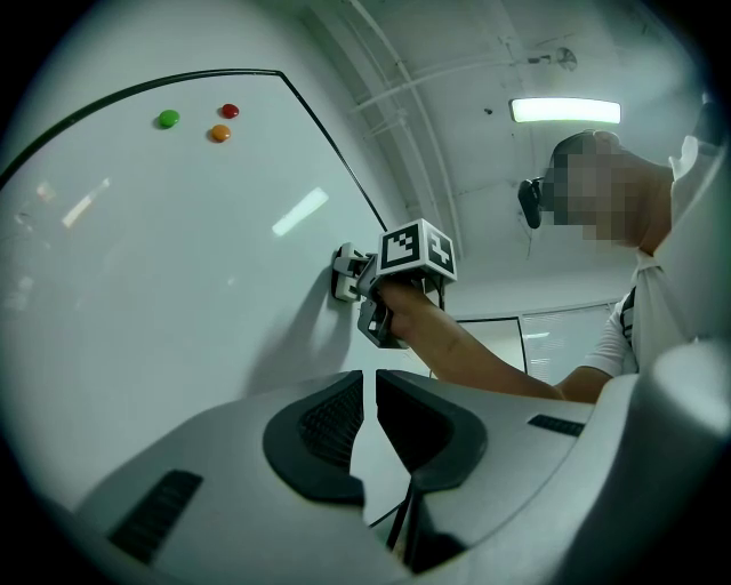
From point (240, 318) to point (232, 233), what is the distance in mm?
106

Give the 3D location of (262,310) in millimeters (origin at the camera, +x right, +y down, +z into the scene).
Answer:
(-135, 25, 204)

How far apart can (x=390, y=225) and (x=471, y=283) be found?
154.9 cm

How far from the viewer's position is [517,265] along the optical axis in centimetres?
202.0

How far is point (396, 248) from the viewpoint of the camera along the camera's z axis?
0.199 m

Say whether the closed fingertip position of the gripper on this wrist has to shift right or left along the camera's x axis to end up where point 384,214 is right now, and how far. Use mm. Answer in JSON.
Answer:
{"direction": "right", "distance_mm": 159}

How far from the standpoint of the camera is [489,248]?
2.380 m

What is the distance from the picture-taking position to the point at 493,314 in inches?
71.76

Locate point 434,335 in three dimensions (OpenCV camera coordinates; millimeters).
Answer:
(78, 51, 186)

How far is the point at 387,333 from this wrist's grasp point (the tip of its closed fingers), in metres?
0.115

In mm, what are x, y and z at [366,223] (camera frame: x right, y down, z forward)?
(0, -185, 454)

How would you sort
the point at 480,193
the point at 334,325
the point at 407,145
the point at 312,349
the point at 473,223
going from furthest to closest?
the point at 473,223
the point at 480,193
the point at 407,145
the point at 334,325
the point at 312,349

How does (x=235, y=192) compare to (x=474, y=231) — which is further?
(x=474, y=231)

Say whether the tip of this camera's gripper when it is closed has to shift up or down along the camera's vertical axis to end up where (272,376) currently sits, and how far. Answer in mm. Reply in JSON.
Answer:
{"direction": "down", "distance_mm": 61}

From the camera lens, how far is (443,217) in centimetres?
218.8

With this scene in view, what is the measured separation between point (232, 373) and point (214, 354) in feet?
0.099

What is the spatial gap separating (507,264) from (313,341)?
2.896m

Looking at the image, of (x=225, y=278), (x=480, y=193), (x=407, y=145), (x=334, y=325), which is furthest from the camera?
(x=480, y=193)

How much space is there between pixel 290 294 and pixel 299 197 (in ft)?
0.578

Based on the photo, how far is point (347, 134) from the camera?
1.066m

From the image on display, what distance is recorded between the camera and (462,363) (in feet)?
0.529

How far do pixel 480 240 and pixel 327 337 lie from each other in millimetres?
2883

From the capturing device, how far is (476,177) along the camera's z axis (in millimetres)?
1661

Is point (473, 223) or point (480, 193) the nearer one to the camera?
point (480, 193)

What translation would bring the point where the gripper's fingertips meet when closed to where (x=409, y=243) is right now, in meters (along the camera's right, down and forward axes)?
(0.041, -0.107, 0.079)

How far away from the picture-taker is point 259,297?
0.204 meters

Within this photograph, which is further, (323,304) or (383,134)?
(383,134)
